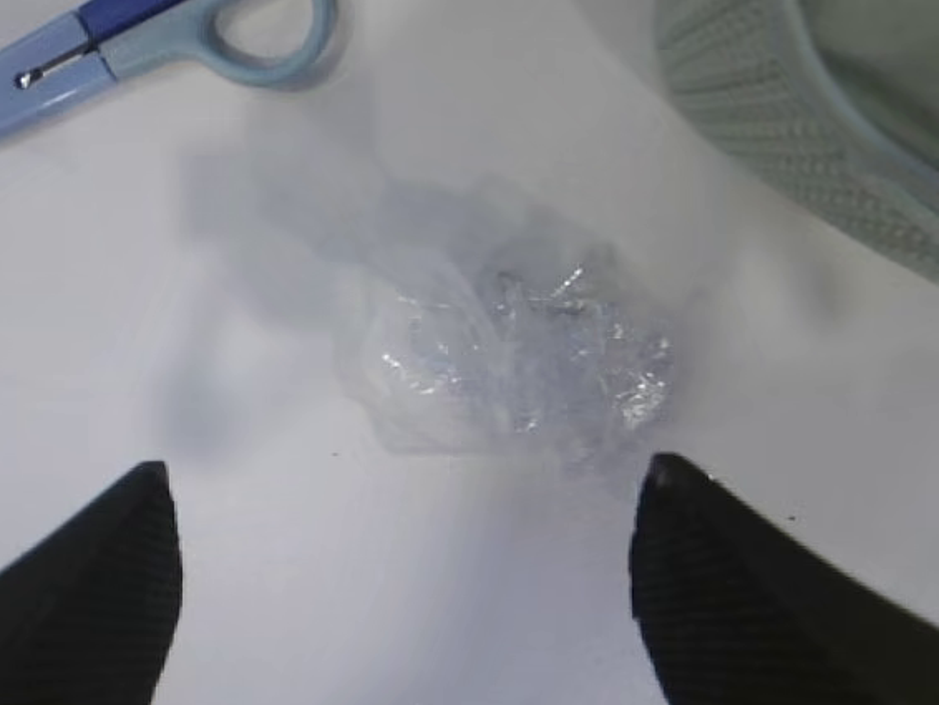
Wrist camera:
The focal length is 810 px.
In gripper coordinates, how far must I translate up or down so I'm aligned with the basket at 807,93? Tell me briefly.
It's 5.3 centimetres up in the gripper's frame.
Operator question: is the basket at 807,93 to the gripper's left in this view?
no
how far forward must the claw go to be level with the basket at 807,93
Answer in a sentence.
Depth-wise, along the approach, the basket at 807,93 lies in front of the fingers by 1.9 centimetres.
